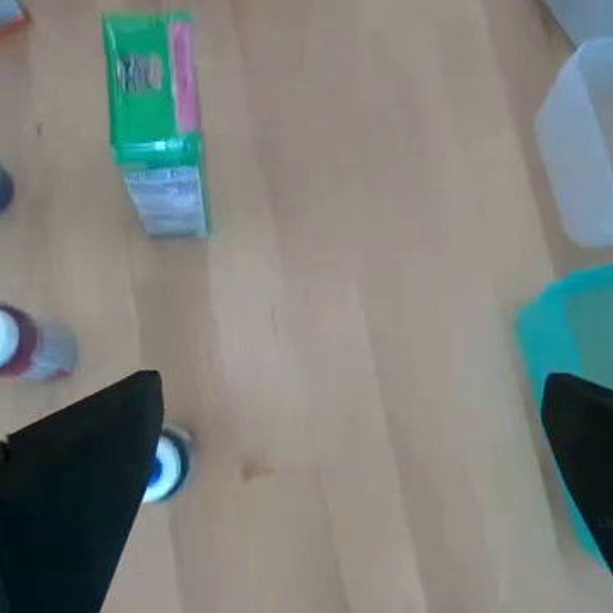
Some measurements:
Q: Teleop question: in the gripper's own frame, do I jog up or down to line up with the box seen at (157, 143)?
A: Up
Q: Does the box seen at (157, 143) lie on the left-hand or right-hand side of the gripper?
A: left
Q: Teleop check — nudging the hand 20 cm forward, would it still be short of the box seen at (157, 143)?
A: No
